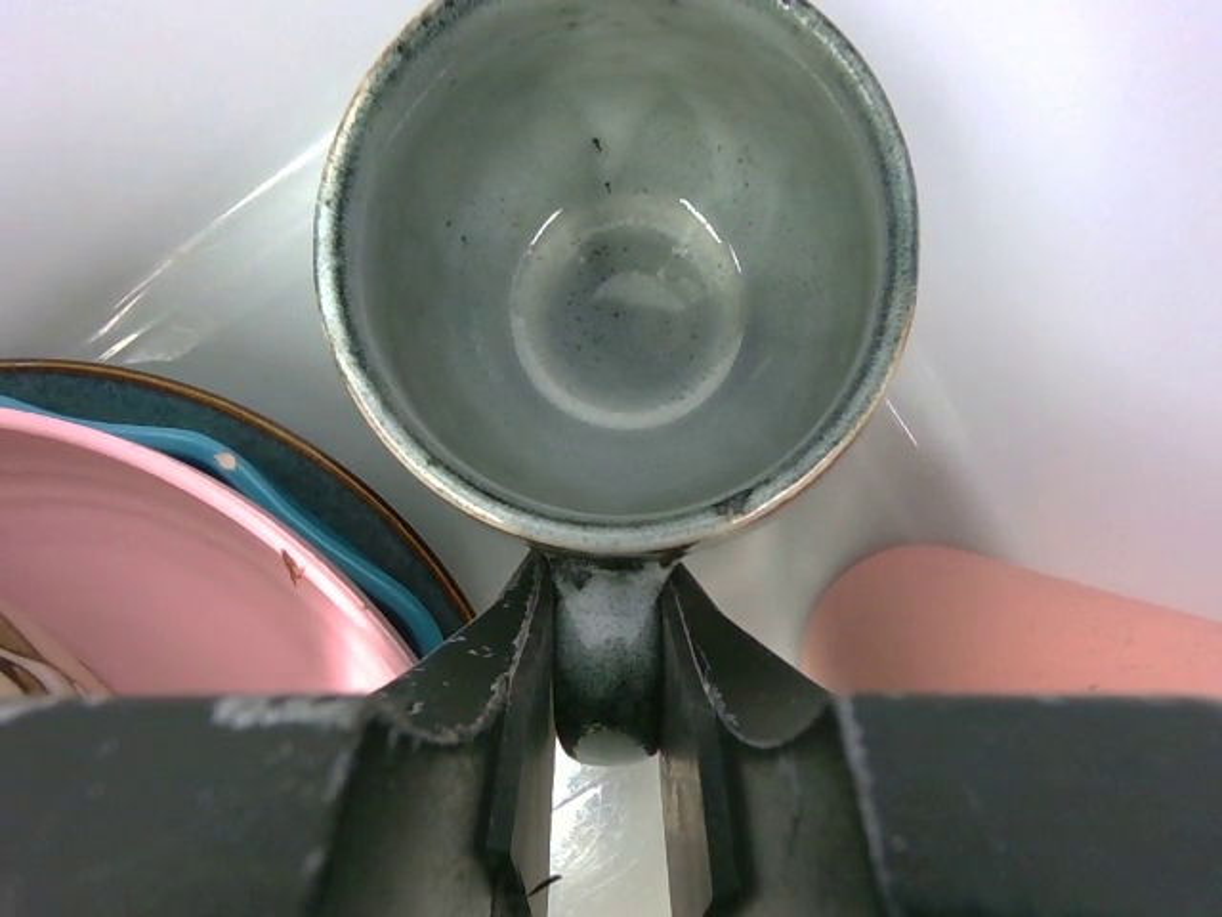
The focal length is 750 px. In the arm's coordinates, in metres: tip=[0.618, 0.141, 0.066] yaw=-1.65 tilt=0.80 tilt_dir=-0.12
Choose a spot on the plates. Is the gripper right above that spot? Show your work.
Plates: at (172, 554)
Where the gripper would land: (609, 564)
Gap right in the picture ≈ -0.089 m
Gap up in the picture ≈ 0.002 m
Picture right, in the arm's axes = (cos(yaw), sin(yaw)) = (cos(-1.65), sin(-1.65)) = (-0.079, -0.997)
Picture up, in the arm's axes = (-sin(yaw), cos(yaw)) = (0.997, -0.079)
Move = gap right × picture right + gap up × picture up = -0.089 × (-0.079, -0.997) + 0.002 × (0.997, -0.079) = (0.009, 0.089) m
Goal = tip + move = (0.618, 0.141) + (0.009, 0.089) = (0.627, 0.230) m
Distance to move = √(0.009² + 0.089²) = 0.089 m
Lined up (within 0.02 m)? 0.089 ≥ 0.02, so no
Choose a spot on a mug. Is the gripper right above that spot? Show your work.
Mug: at (617, 247)
Where the gripper would land: (609, 564)
Gap right in the picture ≈ 0.002 m
Gap up in the picture ≈ 0.060 m
Picture right, in the arm's axes = (cos(yaw), sin(yaw)) = (cos(-1.65), sin(-1.65)) = (-0.079, -0.997)
Picture up, in the arm's axes = (-sin(yaw), cos(yaw)) = (0.997, -0.079)
Move = gap right × picture right + gap up × picture up = 0.002 × (-0.079, -0.997) + 0.060 × (0.997, -0.079) = (0.060, -0.007) m
Goal = tip + move = (0.618, 0.141) + (0.060, -0.007) = (0.678, 0.134) m
Distance to move = √(0.060² + (-0.007)²) = 0.060 m
Lined up (within 0.02 m)? 0.060 ≥ 0.02, so no
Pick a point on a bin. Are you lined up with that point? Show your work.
Bin: at (1070, 287)
Where the gripper would land: (609, 564)
Gap right in the picture ≈ 0.118 m
Gap up in the picture ≈ 0.060 m
Picture right, in the arm's axes = (cos(yaw), sin(yaw)) = (cos(-1.65), sin(-1.65)) = (-0.079, -0.997)
Picture up, in the arm's axes = (-sin(yaw), cos(yaw)) = (0.997, -0.079)
Move = gap right × picture right + gap up × picture up = 0.118 × (-0.079, -0.997) + 0.060 × (0.997, -0.079) = (0.050, -0.122) m
Goal = tip + move = (0.618, 0.141) + (0.050, -0.122) = (0.668, 0.019) m
Distance to move = √(0.050² + (-0.122)²) = 0.132 m
Lined up (within 0.02 m)? 0.132 ≥ 0.02, so no
